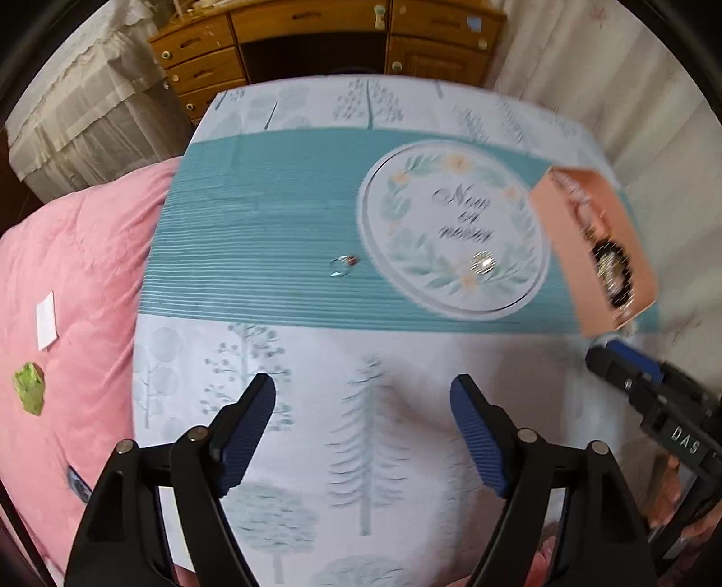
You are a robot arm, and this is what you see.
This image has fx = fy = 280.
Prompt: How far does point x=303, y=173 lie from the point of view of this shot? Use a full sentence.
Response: Looking through the camera, point x=303, y=173 is about 258mm away.

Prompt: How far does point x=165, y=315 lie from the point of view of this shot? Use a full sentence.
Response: The camera is separated from point x=165, y=315 by 224mm.

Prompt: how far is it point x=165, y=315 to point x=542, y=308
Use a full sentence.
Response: The actual distance between point x=165, y=315 and point x=542, y=308 is close to 364mm.

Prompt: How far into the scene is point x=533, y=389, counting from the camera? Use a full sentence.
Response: Point x=533, y=389 sits 208mm from the camera.

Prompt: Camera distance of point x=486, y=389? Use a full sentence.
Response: Point x=486, y=389 sits 209mm from the camera.

